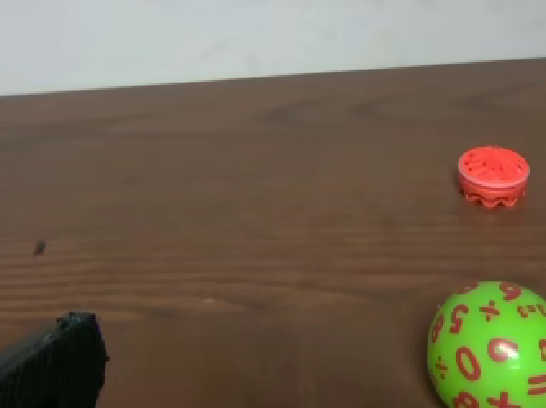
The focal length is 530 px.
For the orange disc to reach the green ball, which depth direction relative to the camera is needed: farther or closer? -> closer
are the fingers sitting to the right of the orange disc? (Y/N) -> N
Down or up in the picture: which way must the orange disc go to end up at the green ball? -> down
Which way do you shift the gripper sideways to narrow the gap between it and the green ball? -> right
